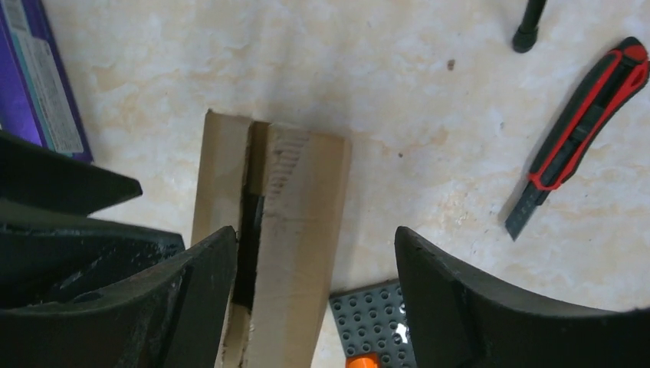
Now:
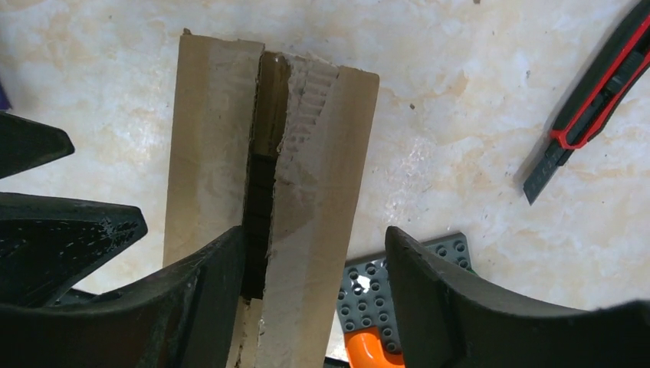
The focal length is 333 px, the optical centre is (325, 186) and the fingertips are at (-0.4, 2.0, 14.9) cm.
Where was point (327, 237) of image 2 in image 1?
[306, 258]
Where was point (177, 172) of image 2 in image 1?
[199, 209]
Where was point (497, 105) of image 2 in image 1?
[477, 152]
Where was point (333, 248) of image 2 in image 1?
[312, 268]
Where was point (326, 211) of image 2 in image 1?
[304, 238]
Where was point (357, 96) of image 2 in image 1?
[325, 153]
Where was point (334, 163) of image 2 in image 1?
[310, 202]
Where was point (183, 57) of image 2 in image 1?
[206, 127]
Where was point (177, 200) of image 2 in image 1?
[198, 229]
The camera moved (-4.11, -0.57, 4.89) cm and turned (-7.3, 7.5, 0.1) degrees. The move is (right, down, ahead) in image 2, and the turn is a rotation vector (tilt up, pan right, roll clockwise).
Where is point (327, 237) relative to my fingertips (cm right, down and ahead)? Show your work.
Match in image 1: (306, 258)
Lens distortion: small
With the camera's turn undone = (306, 258) rotated by (7.3, -7.5, -0.1) degrees = (263, 215)
Shift in x = 263 - 327 = -64 px
Pixels from centre = 263 - 325 = -62 px
Depth = (focal length * move right - pixels from centre * move ahead) / shift = (333 * (-4.11) - (-62) * 4.89) / (-64) = (-1368.63 - (-303.18)) / (-64) = -1065.45 / (-64) = 16.6 cm
Right of the camera = (x - centre x) * depth / focal length = (327 - 325) * 16.6 / 333 = 0.1 cm
Down from the camera = (y - centre y) * depth / focal length = (237 - 186) * 16.6 / 333 = 2.5 cm
From the fingertips = (right, down, depth) - fingertips = (0.1, 2.5, 16.6) - (-0.4, 2.0, 14.9) = (0.5, 0.5, 1.7) cm
If I closed now, would that point be between the fingertips? maybe
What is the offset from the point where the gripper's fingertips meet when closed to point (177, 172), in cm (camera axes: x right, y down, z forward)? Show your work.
Match in image 1: (199, 209)
Lens distortion: small
With the camera's turn undone = (199, 209) rotated by (7.3, -7.5, -0.1) degrees = (146, 167)
Shift in x = 146 - 177 = -31 px
Pixels from centre = 146 - 325 = -179 px
Depth = (focal length * move right - pixels from centre * move ahead) / shift = (333 * (-4.11) - (-179) * 4.89) / (-31) = (-1368.63 - (-875.31)) / (-31) = -493.32 / (-31) = 15.9 cm
Right of the camera = (x - centre x) * depth / focal length = (177 - 325) * 15.9 / 333 = -7.1 cm
Down from the camera = (y - centre y) * depth / focal length = (172 - 186) * 15.9 / 333 = -0.7 cm
From the fingertips = (right, down, depth) - fingertips = (-7.1, -0.7, 15.9) - (-0.4, 2.0, 14.9) = (-6.7, -2.7, 1.0) cm
If I closed now, would that point be between the fingertips? no
